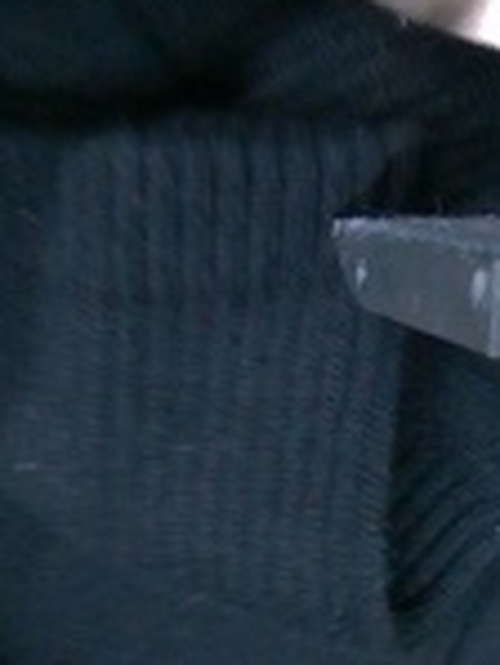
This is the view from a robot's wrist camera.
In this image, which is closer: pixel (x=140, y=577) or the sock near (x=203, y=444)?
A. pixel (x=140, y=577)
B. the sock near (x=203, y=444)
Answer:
B.
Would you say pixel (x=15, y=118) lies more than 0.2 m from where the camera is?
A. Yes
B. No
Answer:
B.
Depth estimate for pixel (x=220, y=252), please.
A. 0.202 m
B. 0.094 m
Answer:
B.
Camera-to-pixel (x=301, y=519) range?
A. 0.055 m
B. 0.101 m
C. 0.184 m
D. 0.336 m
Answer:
B.
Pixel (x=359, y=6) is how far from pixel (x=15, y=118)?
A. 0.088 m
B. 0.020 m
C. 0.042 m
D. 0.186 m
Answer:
C.
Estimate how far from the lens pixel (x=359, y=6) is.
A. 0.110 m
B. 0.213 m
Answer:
A.
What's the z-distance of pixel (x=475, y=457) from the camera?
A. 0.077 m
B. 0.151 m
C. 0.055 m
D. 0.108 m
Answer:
D.
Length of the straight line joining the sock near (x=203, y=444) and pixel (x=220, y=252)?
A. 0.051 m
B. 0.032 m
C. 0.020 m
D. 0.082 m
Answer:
C.
